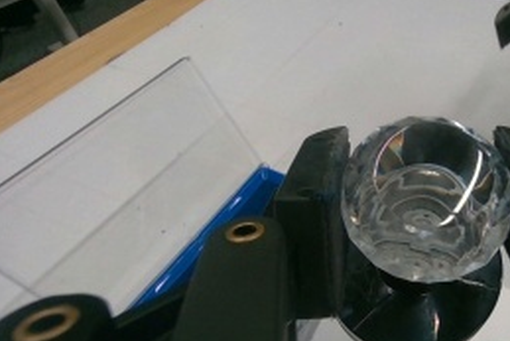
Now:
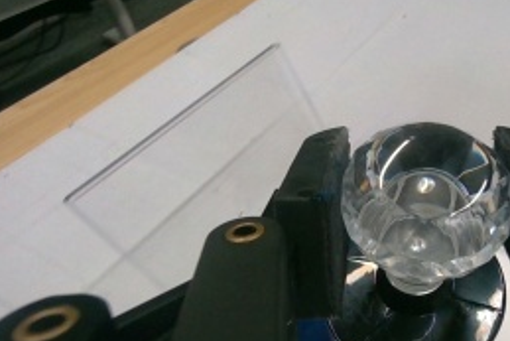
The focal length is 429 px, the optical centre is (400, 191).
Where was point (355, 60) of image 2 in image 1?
[288, 69]
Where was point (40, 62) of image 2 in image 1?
out of view
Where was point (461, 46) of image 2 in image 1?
[396, 51]
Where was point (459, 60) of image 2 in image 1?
[393, 65]
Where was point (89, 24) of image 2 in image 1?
[33, 38]
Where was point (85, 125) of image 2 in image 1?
out of view
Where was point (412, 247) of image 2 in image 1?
moved
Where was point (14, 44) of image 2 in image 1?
out of view
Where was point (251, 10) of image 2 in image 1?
[183, 22]
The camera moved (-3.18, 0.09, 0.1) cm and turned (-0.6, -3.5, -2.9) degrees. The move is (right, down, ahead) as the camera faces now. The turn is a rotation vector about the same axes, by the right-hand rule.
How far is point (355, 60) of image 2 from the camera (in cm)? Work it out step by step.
Same point in image 1: (288, 69)
Lens distortion: small
With the camera's turn undone = (288, 69) rotated by (0.6, 3.5, 2.9) degrees = (322, 61)
Disparity in x = 322 - 355 = -33 px
Pixels from centre = 322 - 400 = -78 px
Depth = (focal length × move right - pixels from centre × move ahead) / disparity = (429 × (-3.18) - (-78) × 0.1) / (-33) = (-1364.22 - (-7.8)) / (-33) = -1356.42 / (-33) = 41.1 cm
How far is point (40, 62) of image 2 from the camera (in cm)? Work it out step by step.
Same point in image 1: out of view, so can't triangulate
Depth by eye ≈ 153.8 cm
